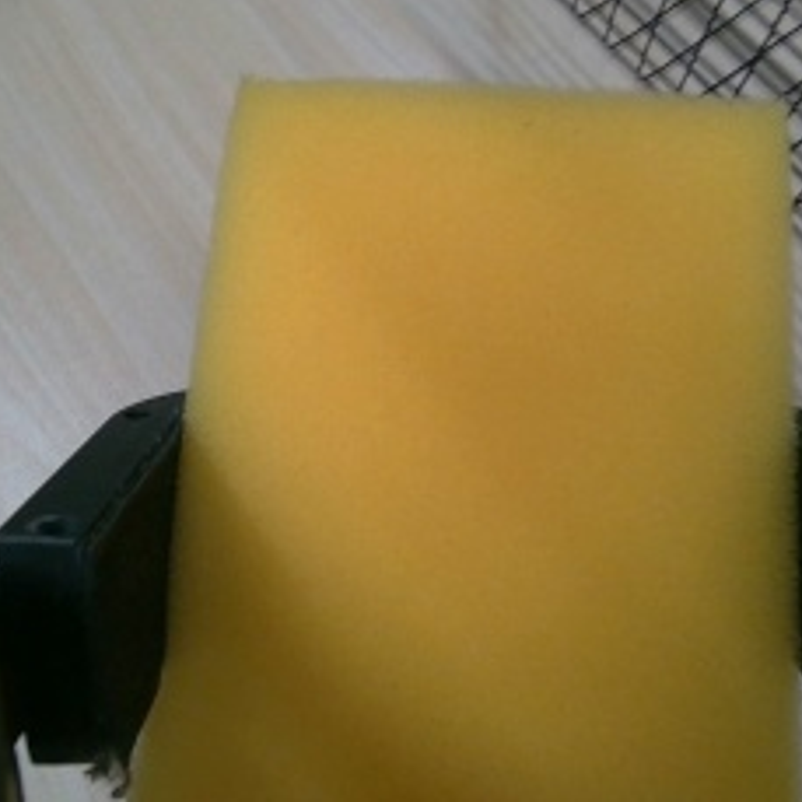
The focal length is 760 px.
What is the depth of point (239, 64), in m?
0.21
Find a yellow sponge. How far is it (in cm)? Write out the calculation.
Location: (492, 450)
Edges: (183, 441), (793, 441)
Span in the image = 793 − 183 = 610 px
Physical span ≈ 6.8 cm
Depth = focal length × physical span ÷ span in the image = 760 × 6.8 ÷ 610 = 8.5 cm
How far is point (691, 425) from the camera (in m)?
0.08
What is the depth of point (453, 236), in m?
0.09
